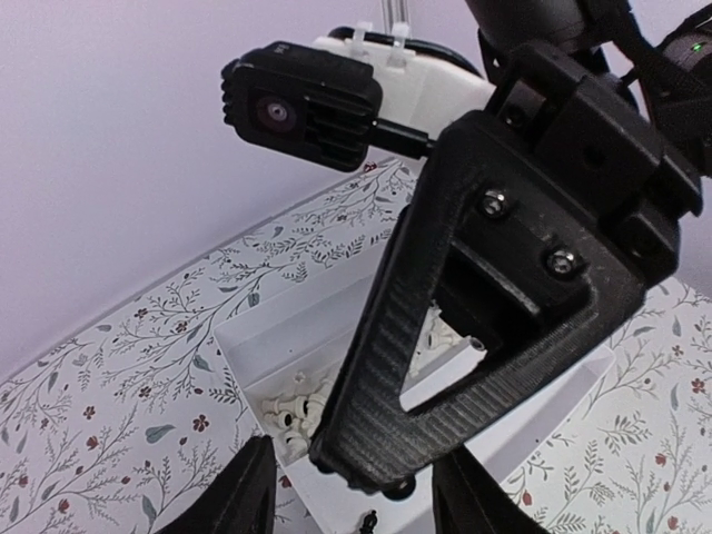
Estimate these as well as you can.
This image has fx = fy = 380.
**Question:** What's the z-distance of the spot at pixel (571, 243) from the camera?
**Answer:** around 0.078 meters

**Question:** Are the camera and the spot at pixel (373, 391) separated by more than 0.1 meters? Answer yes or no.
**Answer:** no

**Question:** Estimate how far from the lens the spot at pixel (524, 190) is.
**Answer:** around 0.082 meters

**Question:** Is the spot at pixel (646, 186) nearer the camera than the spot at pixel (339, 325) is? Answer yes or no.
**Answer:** yes

